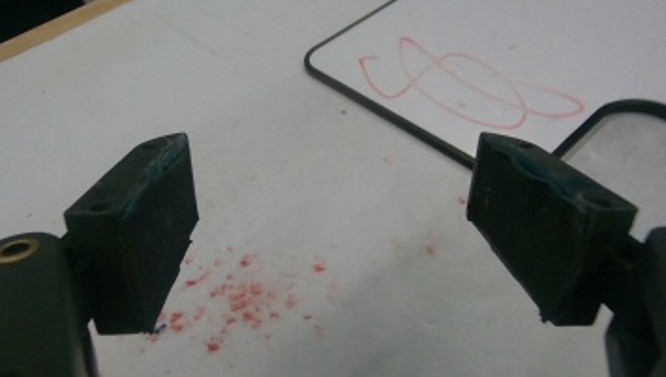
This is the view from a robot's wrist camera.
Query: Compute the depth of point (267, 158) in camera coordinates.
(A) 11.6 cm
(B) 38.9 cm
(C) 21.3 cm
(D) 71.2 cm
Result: C
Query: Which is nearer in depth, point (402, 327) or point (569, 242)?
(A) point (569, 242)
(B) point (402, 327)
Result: A
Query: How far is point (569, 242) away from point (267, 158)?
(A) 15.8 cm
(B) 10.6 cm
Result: A
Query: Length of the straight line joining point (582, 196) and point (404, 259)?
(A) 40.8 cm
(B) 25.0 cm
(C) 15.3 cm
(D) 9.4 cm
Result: D
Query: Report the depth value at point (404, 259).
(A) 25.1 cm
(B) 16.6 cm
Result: B
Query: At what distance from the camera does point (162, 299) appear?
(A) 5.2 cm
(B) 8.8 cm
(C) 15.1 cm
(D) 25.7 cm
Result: B
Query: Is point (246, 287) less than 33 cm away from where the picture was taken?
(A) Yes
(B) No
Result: A
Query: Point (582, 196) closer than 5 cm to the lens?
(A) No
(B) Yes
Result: A
